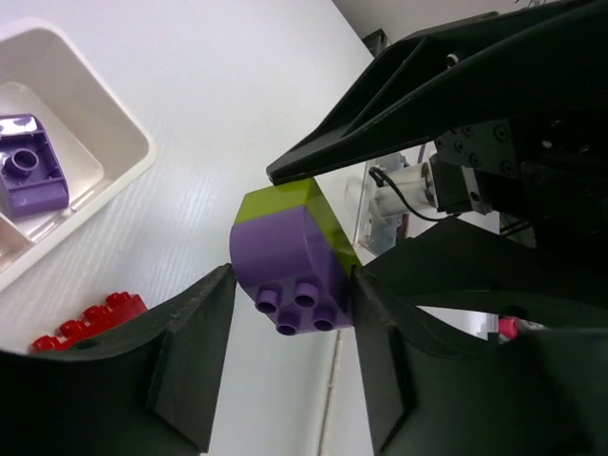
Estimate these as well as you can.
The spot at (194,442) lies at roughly 4.0in from the camera.
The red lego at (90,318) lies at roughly 9.4in from the camera.
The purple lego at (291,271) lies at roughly 5.1in from the camera.
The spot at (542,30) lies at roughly 3.4in from the camera.
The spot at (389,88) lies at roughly 5.5in from the camera.
